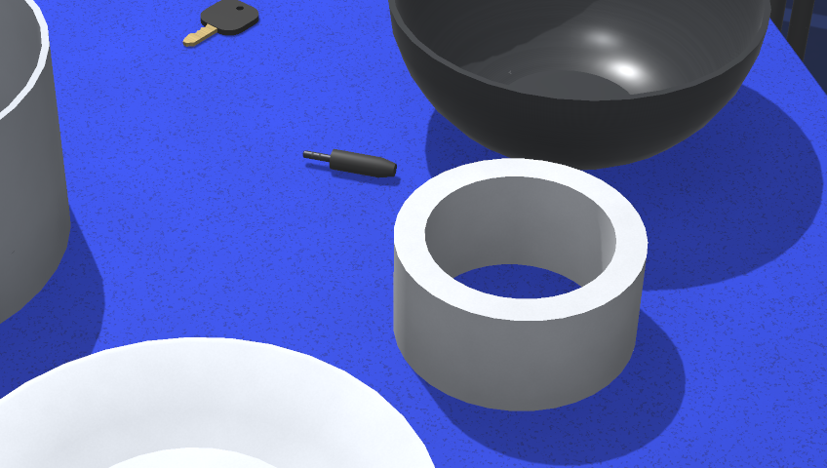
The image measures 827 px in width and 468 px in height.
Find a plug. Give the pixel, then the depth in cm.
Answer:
(355, 163), 77.1 cm

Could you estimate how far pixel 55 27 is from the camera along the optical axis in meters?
0.87

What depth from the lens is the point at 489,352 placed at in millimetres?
644

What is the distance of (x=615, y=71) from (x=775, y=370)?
8.24 inches

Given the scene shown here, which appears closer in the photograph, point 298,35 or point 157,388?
point 157,388

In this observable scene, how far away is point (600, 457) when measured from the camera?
0.64 metres

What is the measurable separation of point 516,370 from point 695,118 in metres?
0.16

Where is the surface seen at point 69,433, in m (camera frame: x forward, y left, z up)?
(0.634, 0.129, -0.075)

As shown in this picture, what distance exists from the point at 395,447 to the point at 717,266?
188 mm

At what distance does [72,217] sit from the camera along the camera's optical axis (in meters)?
0.75

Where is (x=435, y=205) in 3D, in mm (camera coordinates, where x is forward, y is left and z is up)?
(683, -9, 12)

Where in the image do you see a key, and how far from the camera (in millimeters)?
(223, 20), 870 millimeters

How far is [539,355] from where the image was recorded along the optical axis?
0.64 meters

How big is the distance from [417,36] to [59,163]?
0.614ft

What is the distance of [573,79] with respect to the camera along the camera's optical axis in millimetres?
831

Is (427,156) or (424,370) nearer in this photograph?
(424,370)

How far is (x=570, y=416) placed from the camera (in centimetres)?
65.9

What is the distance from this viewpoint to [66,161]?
0.78m

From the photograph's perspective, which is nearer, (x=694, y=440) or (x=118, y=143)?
(x=694, y=440)
